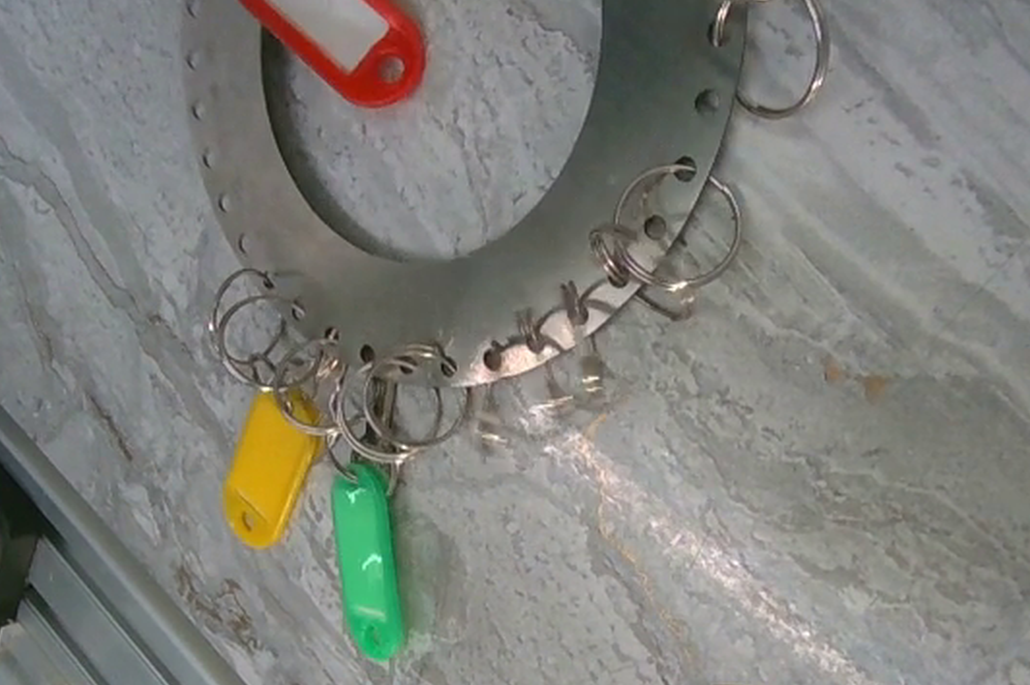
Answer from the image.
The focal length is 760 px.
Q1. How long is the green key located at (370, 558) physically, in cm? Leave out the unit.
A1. 5.0

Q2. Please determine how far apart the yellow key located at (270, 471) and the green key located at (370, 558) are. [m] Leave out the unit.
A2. 0.039

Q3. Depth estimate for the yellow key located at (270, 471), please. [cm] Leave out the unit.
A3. 19.4

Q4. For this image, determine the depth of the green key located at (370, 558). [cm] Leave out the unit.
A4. 18.1

